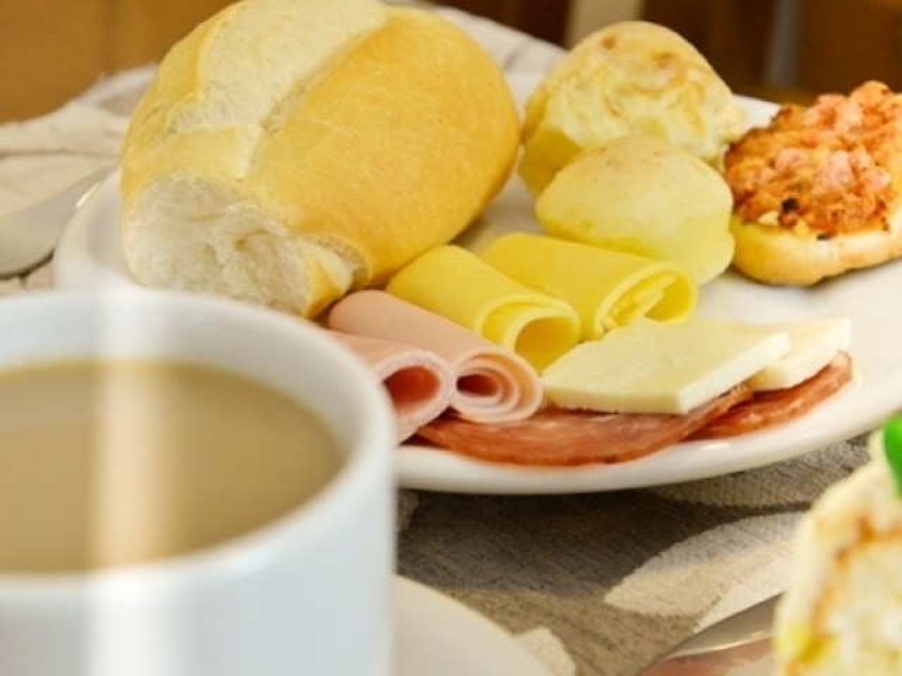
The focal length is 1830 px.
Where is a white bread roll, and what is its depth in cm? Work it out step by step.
Position in the image: (626, 100)
Endpoints: (524, 123), (725, 83)
Size in pixels = sqrt((725 - 524)^2 + (123 - 83)^2) = 205 px
Real size: about 6.9 cm
Depth = focal length * real size / size in pixels = 1830 * 6.9 / 205 = 61.6 cm
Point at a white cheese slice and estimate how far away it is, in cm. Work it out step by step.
Position in the image: (660, 365)
Endpoints: (544, 385), (789, 342)
Size in pixels = sqrt((789 - 544)^2 + (385 - 342)^2) = 249 px
Real size: about 6.3 cm
Depth = focal length * real size / size in pixels = 1830 * 6.3 / 249 = 46.3 cm
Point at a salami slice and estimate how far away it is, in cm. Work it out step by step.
Position in the image: (575, 434)
Endpoints: (423, 437), (750, 392)
Size in pixels = sqrt((750 - 423)^2 + (437 - 392)^2) = 330 px
Real size: about 8.0 cm
Depth = focal length * real size / size in pixels = 1830 * 8.0 / 330 = 44.4 cm
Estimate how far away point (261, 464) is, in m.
0.32
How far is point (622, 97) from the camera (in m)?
0.61
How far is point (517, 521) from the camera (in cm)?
45.7
